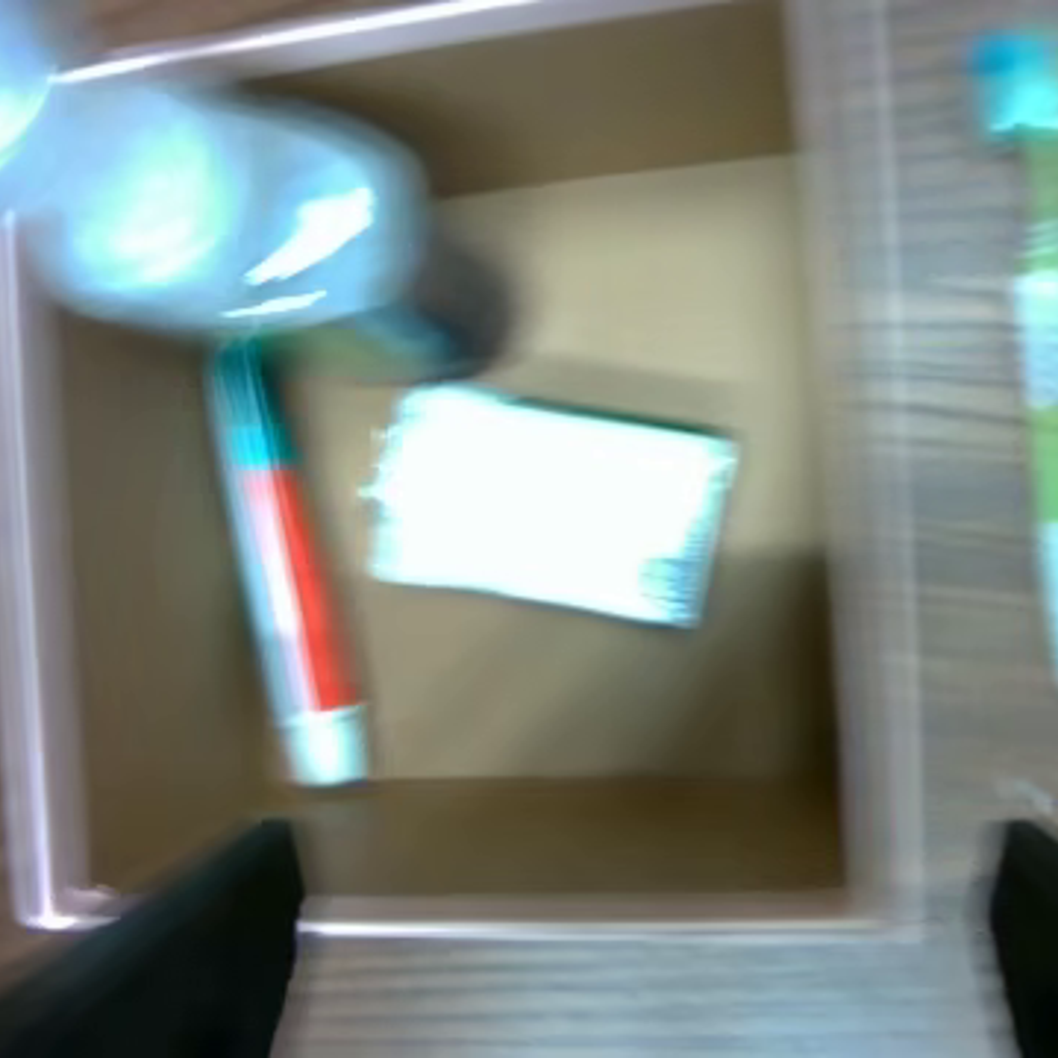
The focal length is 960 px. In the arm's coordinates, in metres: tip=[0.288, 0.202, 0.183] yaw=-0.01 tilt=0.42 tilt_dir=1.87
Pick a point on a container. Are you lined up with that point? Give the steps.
Container: at (648, 780)
Where the gripper would land: (718, 624)
Offset right in the picture: about -0.021 m
Offset up in the picture: about -0.047 m
Picture right, in the arm's axes = (cos(yaw), sin(yaw)) = (cos(-0.01), sin(-0.01)) = (1.000, -0.010)
Picture up, in the arm's axes = (-sin(yaw), cos(yaw)) = (0.010, 1.000)
Move = offset right * picture right + offset up * picture up = -0.021 * (1.000, -0.010) + (-0.047) * (0.010, 1.000) = (-0.021, -0.047) m
Goal = tip + move = (0.288, 0.202) + (-0.021, -0.047) = (0.267, 0.155) m
Length of the move = sqrt((-0.021)^2 + (-0.047)^2) = 0.051 m
Lined up (within 0.02 m)? 0.051 >= 0.02, so no
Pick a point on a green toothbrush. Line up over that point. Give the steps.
Green toothbrush: at (1033, 60)
Where the gripper would land: (718, 624)
Offset right in the picture: about 0.085 m
Offset up in the picture: about 0.161 m
Picture right, in the arm's axes = (cos(yaw), sin(yaw)) = (cos(-0.01), sin(-0.01)) = (1.000, -0.010)
Picture up, in the arm's axes = (-sin(yaw), cos(yaw)) = (0.010, 1.000)
Move = offset right * picture right + offset up * picture up = 0.085 * (1.000, -0.010) + 0.161 * (0.010, 1.000) = (0.087, 0.160) m
Goal = tip + move = (0.288, 0.202) + (0.087, 0.160) = (0.375, 0.362) m
Length of the move = sqrt(0.087^2 + 0.160^2) = 0.182 m
Already lined up (within 0.02 m)? 0.182 >= 0.02, so no
